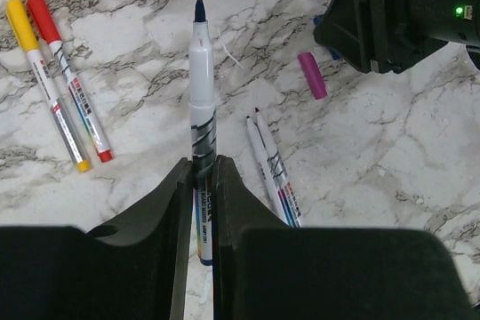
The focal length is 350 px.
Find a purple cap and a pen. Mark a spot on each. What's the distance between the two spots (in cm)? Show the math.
Purple cap: pixel (309, 66), depth ≈ 29.7 cm
Pen: pixel (17, 15), depth ≈ 26.0 cm
Gap in the image plane ≈ 23.1 cm
Depth gap = 29.7 - 26.0 = 3.7 cm
Distance = sqrt(gap in the image plane^2 + depth gap^2) = sqrt(23.1^2 + 3.7^2) = 23.4 cm
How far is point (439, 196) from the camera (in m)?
0.319
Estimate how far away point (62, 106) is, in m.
0.264
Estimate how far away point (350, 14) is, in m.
0.250
